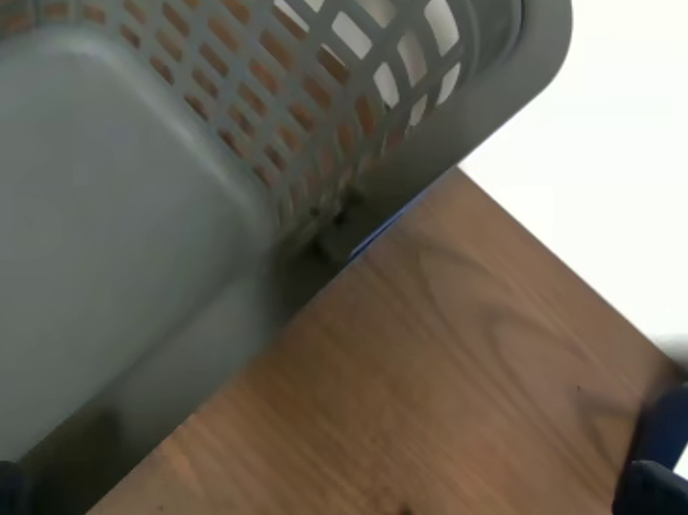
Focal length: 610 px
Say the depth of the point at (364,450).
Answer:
43.2 centimetres.
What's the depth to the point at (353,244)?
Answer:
16.2 centimetres.
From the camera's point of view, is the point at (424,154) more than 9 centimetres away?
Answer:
Yes.
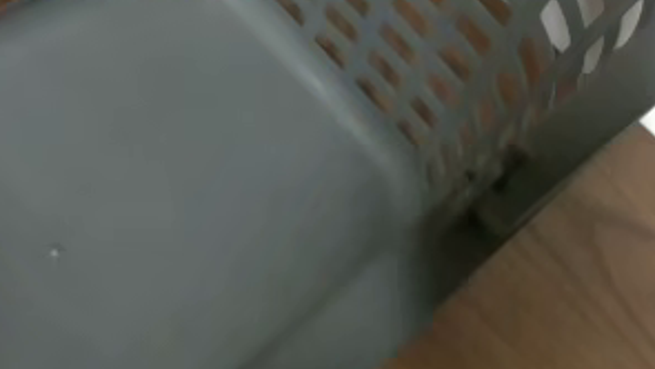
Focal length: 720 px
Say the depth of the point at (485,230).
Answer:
15.6 centimetres.
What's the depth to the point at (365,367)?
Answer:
14.1 centimetres.
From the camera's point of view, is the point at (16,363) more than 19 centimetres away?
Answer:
Yes.
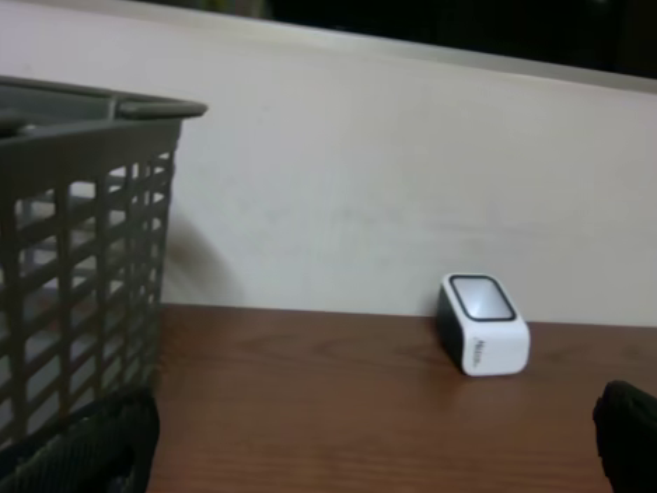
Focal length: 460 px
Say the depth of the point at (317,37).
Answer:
56.2 centimetres.
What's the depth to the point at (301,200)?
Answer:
62.1 centimetres.
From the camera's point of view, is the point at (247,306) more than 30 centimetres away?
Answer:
Yes.
